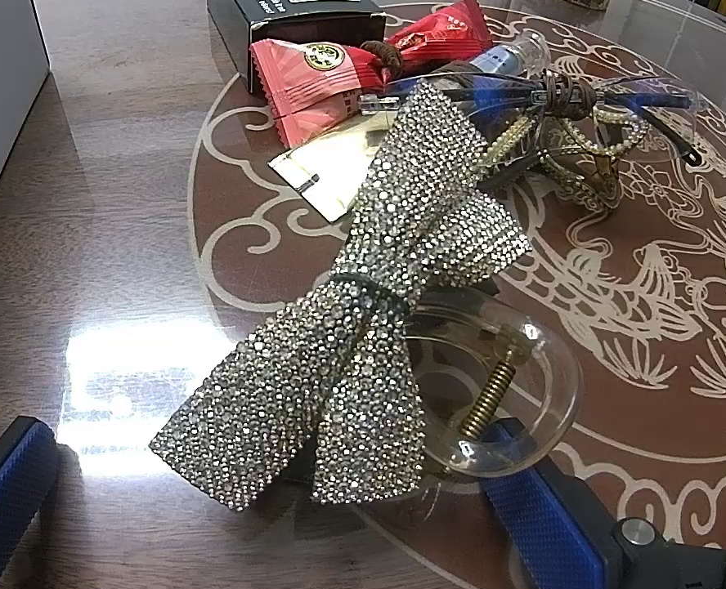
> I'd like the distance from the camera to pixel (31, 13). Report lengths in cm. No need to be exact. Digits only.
16
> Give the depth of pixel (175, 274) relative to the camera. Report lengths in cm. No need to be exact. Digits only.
14
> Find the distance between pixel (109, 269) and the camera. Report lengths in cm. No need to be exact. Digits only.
13
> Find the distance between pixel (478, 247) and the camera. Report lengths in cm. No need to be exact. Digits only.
9
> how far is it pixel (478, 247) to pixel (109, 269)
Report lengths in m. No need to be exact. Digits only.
0.10
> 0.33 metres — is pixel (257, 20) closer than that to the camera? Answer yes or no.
Yes.
